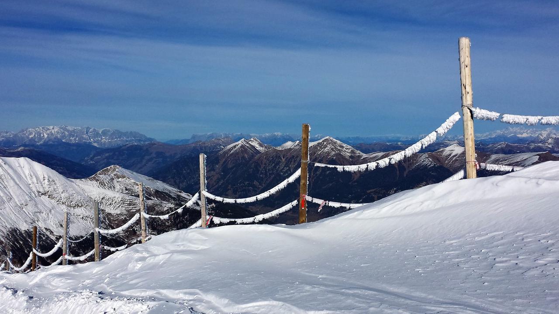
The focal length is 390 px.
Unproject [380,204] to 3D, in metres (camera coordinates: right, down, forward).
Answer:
(3.86, 1.80, 14.93)

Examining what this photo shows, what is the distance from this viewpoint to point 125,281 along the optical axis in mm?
11844

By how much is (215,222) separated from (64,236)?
14.7 meters

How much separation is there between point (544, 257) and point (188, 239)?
10.7 m

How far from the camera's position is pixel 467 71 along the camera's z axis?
13.3 metres

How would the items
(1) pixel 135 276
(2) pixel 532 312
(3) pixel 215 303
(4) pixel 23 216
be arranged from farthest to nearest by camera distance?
1. (4) pixel 23 216
2. (1) pixel 135 276
3. (3) pixel 215 303
4. (2) pixel 532 312

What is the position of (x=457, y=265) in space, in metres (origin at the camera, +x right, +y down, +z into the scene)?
(3.72, 2.27, 8.15)

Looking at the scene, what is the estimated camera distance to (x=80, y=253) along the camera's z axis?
59.2 meters

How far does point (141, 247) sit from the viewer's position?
14.2 m

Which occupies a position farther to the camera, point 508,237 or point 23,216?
point 23,216

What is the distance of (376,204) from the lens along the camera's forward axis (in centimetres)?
1522

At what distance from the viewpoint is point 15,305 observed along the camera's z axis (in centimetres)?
1245

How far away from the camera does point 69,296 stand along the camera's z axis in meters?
11.1

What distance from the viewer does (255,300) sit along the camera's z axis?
25.8 ft

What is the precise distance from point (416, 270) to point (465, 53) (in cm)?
834

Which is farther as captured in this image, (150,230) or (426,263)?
(150,230)

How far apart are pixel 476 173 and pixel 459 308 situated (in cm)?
957

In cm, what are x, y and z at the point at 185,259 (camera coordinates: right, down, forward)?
(-299, 326, 1248)

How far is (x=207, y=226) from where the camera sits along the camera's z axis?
65.4 ft

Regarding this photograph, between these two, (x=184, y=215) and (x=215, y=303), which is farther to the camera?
(x=184, y=215)

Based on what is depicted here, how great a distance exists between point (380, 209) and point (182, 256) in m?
7.10

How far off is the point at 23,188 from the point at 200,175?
233 feet

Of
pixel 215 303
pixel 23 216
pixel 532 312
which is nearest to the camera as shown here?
pixel 532 312
